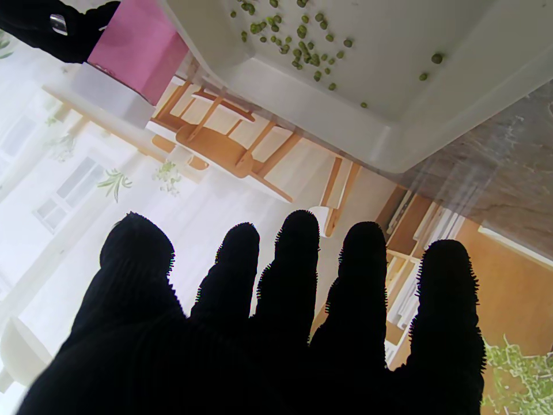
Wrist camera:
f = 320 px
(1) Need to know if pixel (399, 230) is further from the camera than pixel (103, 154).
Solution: No
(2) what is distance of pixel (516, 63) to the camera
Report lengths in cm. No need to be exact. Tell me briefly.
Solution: About 12 centimetres.
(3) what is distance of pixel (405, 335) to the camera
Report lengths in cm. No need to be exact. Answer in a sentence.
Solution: It's about 42 centimetres away.
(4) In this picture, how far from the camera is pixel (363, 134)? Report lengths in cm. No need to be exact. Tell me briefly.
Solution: Roughly 31 centimetres from the viewpoint.
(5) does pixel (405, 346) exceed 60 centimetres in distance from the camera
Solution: No
